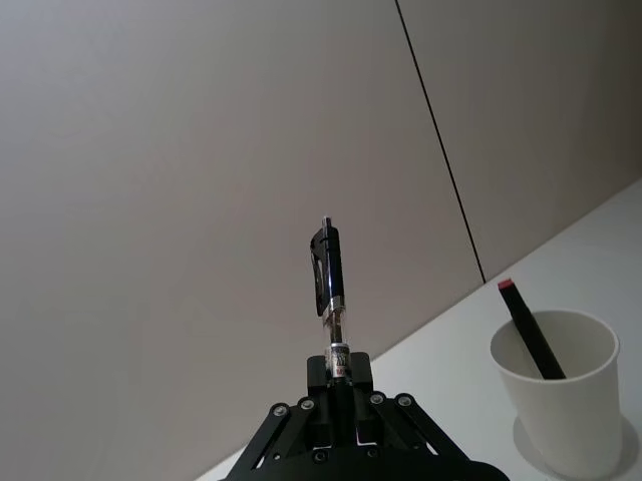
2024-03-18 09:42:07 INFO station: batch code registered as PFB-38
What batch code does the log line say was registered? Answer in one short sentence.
The registered batch code is PFB-38.
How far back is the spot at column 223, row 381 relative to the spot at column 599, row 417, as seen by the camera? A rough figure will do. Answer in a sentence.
The extra depth of the spot at column 223, row 381 over the spot at column 599, row 417 is 8 inches.
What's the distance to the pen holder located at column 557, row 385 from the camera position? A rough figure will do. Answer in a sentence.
The distance from the camera to the pen holder located at column 557, row 385 is 10 inches.
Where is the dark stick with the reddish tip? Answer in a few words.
In the white cup
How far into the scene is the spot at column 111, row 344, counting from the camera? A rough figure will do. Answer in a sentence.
The camera depth at the spot at column 111, row 344 is 17 inches.
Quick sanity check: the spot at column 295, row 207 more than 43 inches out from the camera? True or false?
false
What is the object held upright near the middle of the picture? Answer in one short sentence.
It is a pen with a dark upper part and a clip.
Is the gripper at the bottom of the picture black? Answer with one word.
Yes
